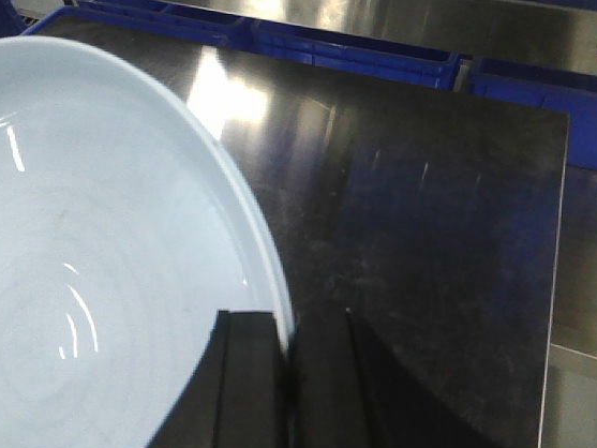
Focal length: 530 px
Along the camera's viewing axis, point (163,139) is 5.8 in out.
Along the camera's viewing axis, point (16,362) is 6.3 in out.
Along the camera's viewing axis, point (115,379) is 6.0 in out.
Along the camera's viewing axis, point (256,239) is 4.8 in out.
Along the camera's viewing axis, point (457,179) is 18.6 in out.
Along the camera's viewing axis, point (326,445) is 3.1 in out.
